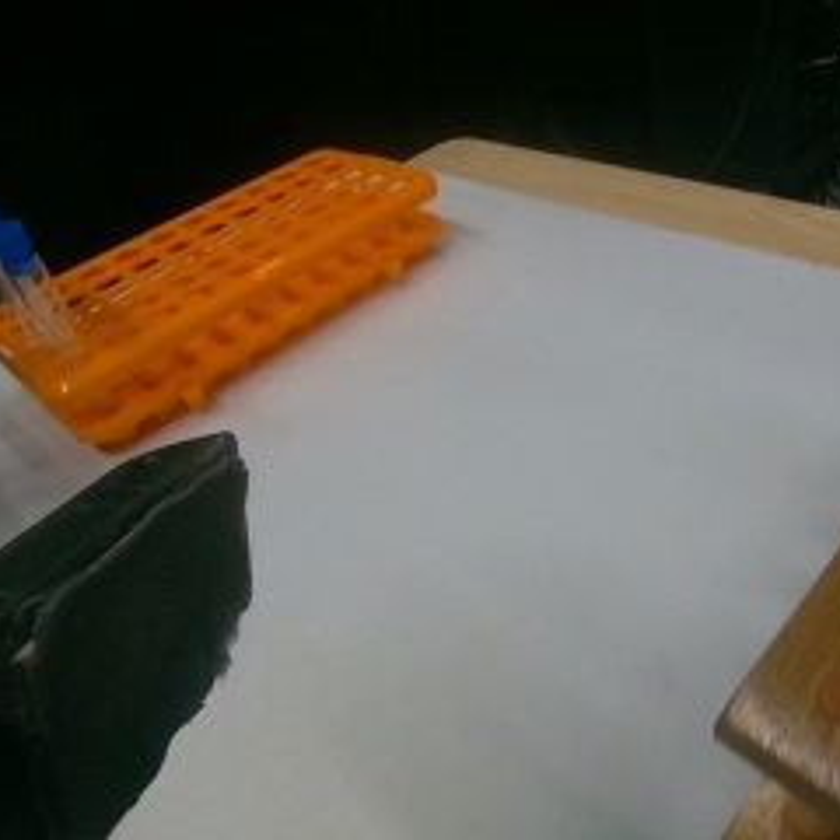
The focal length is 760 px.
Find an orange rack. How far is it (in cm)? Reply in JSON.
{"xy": [243, 271], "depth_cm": 40.6}
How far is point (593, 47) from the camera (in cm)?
147.5
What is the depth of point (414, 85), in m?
1.432
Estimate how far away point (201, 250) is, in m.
0.429
